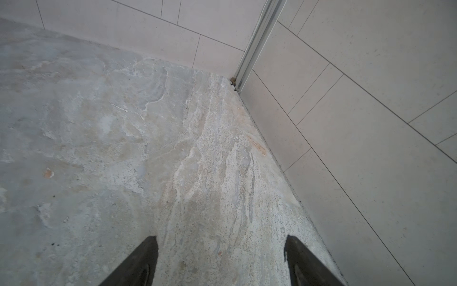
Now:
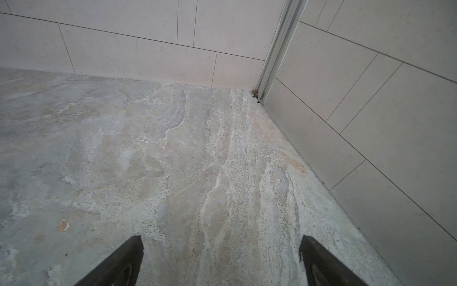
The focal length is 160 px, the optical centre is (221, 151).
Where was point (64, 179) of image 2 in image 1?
[45, 134]
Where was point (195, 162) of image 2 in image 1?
[172, 135]
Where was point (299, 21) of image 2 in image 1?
[277, 20]
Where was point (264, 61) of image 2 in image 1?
[244, 51]
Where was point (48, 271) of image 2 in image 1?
[38, 207]
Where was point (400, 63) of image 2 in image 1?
[341, 75]
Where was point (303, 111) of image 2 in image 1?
[272, 103]
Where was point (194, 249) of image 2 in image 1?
[168, 201]
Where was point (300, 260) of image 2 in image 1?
[250, 215]
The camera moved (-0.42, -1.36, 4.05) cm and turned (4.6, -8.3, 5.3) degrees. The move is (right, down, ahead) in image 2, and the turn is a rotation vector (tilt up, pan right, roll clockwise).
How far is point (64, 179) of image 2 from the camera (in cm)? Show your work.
Same point in image 1: (45, 134)
Lens distortion: small
Without the rotation = (45, 134) rotated by (-4.6, 8.3, -5.3) degrees = (89, 161)
Shift in x = 89 - 64 = 25 px
Pixels from centre = 89 - 221 = -132 px
Depth = (focal length · move right - pixels from centre · move ahead) / shift = (160 · (-0.42) - (-132) · 4.05) / 25 = (-67.2 - (-534.6)) / 25 = 467.4 / 25 = 18.7 cm
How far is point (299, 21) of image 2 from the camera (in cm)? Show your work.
Same point in image 1: (277, 20)
Lens distortion: small, but non-square pixels can throw off triangulation
Depth by eye ≈ 35.3 cm
